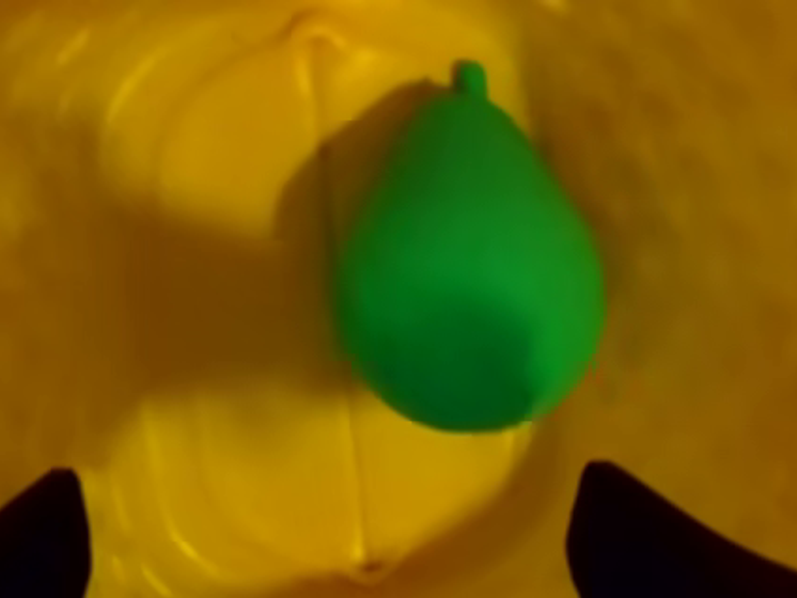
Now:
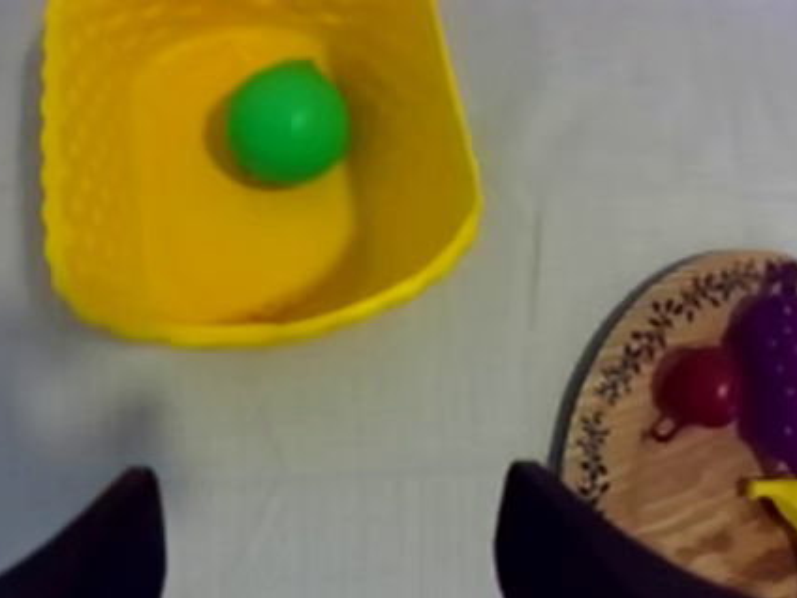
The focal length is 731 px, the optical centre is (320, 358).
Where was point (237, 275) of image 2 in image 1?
[316, 510]
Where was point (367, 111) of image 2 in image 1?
[607, 228]
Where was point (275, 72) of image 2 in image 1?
[440, 184]
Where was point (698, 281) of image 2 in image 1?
out of view
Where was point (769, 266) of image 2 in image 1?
out of view
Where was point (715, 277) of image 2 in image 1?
out of view
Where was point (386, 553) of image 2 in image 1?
out of view
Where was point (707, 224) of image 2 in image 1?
out of view
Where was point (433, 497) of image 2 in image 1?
out of view
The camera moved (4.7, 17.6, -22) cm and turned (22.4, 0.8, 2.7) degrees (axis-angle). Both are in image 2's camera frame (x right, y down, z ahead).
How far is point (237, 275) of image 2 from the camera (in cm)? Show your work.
Match in image 1: (316, 510)
Lens distortion: small
Corrected for the turn = (316, 510) rotated by (-22.4, -0.8, -2.7) degrees = (320, 854)
Parallax in y = 854 − 275 = 579 px
Pixels from centre = 854 − 358 = 496 px
Depth = (focal length × move down − pixels from centre × move ahead) ÷ parallax = (731 × 17.6 − 496 × (-22)) ÷ 579 = (12865.6 − (-10912)) ÷ 579 = 23777.6 ÷ 579 = 41.1 cm
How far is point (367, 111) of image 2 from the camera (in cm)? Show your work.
Match in image 1: (607, 228)
Lens distortion: too large to triangulate
Depth ≈ 40.3 cm
